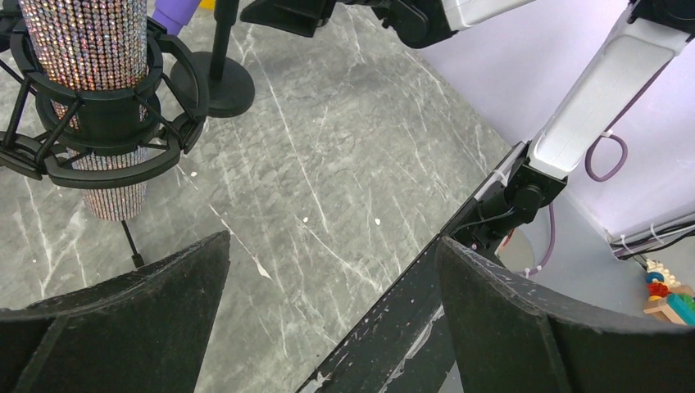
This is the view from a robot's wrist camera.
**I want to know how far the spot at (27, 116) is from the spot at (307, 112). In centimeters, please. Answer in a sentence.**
The real-world distance between the spot at (27, 116) and the spot at (307, 112) is approximately 33.0cm.

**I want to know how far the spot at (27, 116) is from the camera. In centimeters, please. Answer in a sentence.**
Measured from the camera, the spot at (27, 116) is 36.4cm away.

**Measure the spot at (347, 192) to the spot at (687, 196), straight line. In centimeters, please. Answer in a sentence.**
The spot at (347, 192) and the spot at (687, 196) sit about 64.1cm from each other.

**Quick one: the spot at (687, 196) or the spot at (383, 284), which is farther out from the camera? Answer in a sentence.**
Measured from the camera, the farther of the spot at (383, 284) and the spot at (687, 196) is the spot at (687, 196).

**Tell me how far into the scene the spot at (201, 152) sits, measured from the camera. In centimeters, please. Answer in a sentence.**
The photo places the spot at (201, 152) at a depth of 43.0cm.

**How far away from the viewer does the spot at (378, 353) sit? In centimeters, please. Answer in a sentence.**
The camera is separated from the spot at (378, 353) by 39.7cm.

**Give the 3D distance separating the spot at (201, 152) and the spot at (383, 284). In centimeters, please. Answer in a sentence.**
The 3D distance between the spot at (201, 152) and the spot at (383, 284) comes to 27.9cm.

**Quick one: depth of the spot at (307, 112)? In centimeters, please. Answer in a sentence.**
The spot at (307, 112) sits 54.4cm from the camera.

